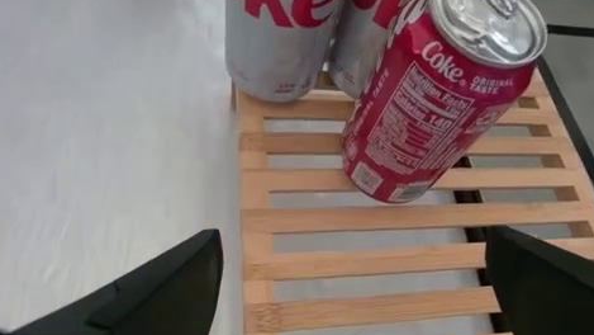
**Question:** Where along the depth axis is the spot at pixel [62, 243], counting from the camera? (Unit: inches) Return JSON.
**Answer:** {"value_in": 15.0}

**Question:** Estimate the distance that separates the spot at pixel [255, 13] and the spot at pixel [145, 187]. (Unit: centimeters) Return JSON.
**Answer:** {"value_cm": 26.3}

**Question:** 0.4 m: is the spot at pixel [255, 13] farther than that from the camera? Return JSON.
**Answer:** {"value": false}

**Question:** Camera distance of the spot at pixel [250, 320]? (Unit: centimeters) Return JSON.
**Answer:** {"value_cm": 21.5}

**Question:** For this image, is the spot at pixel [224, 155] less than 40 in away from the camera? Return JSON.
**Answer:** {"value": true}

